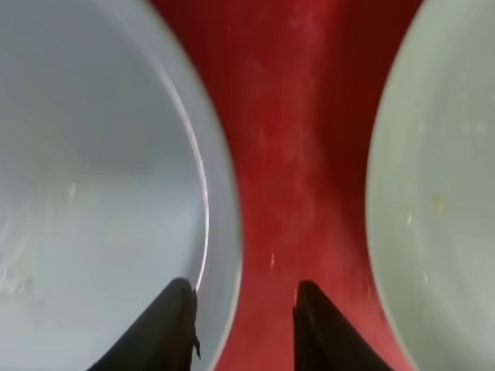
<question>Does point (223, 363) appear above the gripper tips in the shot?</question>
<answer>no</answer>
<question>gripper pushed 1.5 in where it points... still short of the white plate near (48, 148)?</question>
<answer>no</answer>
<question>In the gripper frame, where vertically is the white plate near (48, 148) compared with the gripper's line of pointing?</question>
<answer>up: 1.0 in</answer>
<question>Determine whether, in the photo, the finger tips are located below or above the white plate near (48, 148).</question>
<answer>below</answer>
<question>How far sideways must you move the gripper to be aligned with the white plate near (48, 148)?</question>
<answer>left: 2.0 in</answer>
